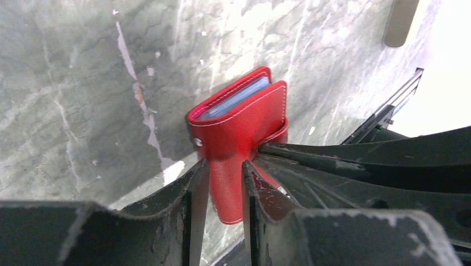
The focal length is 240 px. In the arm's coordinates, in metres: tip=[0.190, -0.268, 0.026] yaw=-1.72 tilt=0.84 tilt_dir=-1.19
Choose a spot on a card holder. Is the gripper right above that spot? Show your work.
Card holder: pixel (231, 128)
Where the gripper would land: (217, 157)
Error right in the picture ≈ 0.009 m
Error up in the picture ≈ 0.019 m
Picture right, in the arm's axes = (cos(yaw), sin(yaw)) = (cos(-1.72), sin(-1.72)) = (-0.149, -0.989)
Picture up, in the arm's axes = (-sin(yaw), cos(yaw)) = (0.989, -0.149)
Move = error right × picture right + error up × picture up = 0.009 × (-0.149, -0.989) + 0.019 × (0.989, -0.149) = (0.017, -0.012) m
New position = tip + move = (0.190, -0.268) + (0.017, -0.012) = (0.207, -0.280) m
Distance to move = √(0.017² + (-0.012)²) = 0.021 m
Lined up (within 0.02 m)? 0.021 ≥ 0.02, so no
